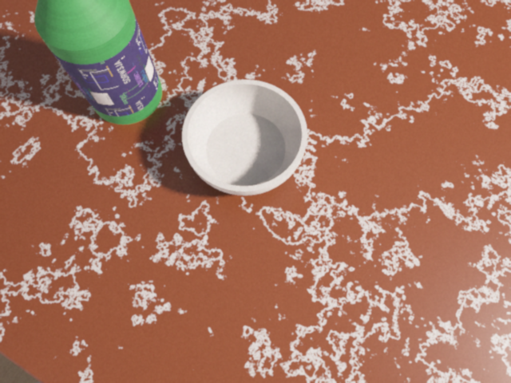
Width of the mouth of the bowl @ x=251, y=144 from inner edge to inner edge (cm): 9.5
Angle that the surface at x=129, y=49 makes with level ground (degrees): 90
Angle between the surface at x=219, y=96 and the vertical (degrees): 9
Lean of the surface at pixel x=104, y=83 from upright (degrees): 0
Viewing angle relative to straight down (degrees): 20
